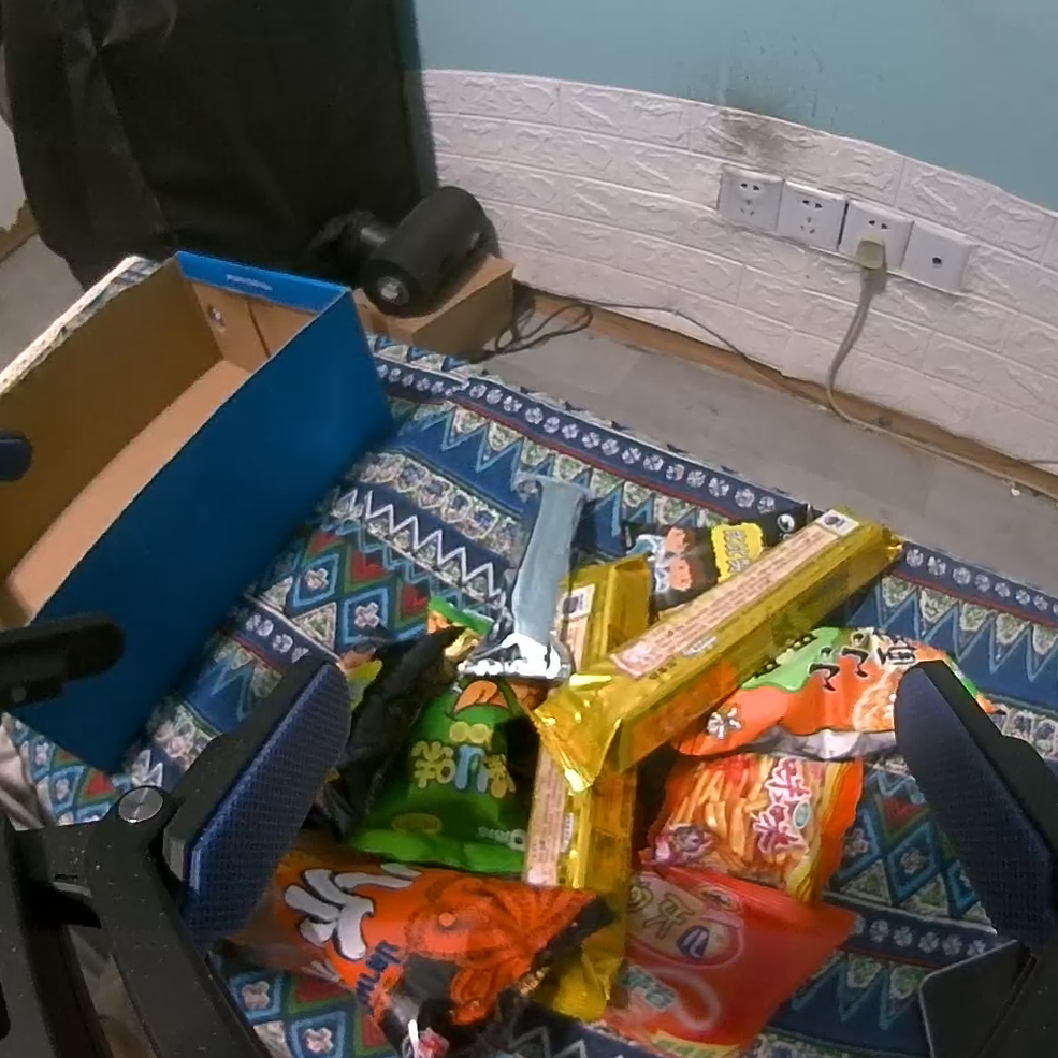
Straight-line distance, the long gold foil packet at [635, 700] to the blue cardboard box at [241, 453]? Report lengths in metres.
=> roughly 0.244 m
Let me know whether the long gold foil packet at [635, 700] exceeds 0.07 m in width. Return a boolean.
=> false
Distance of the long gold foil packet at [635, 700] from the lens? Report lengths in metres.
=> roughly 0.239 m
